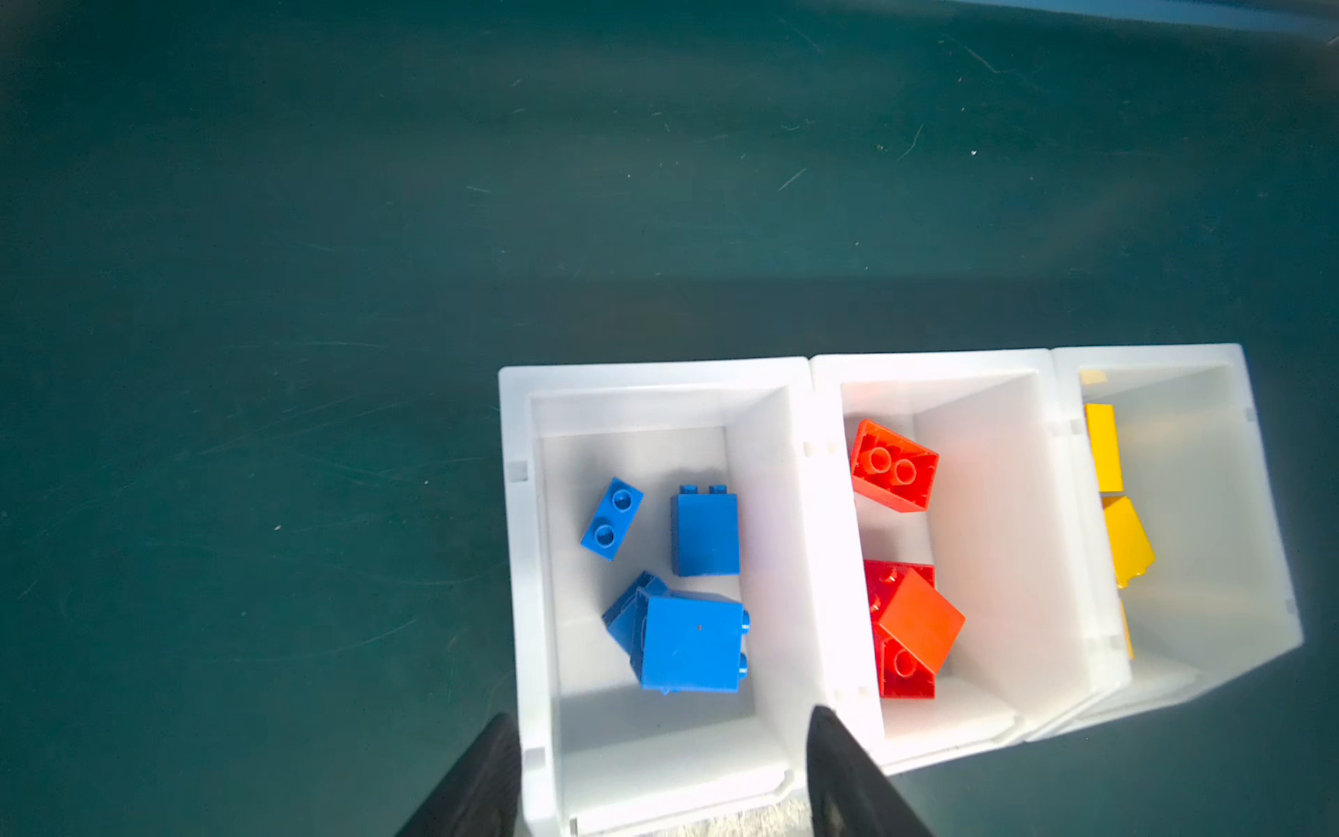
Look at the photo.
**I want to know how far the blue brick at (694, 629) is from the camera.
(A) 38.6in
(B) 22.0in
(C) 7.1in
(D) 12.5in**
C

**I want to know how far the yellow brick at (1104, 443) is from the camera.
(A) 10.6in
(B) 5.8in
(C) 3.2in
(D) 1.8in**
A

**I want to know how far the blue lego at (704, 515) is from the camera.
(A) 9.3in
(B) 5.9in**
A

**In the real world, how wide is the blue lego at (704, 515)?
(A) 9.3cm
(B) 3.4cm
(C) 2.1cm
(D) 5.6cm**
B

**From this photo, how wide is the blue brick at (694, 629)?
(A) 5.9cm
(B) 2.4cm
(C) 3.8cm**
C

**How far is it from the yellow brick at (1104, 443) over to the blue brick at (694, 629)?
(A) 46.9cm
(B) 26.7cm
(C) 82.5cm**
B

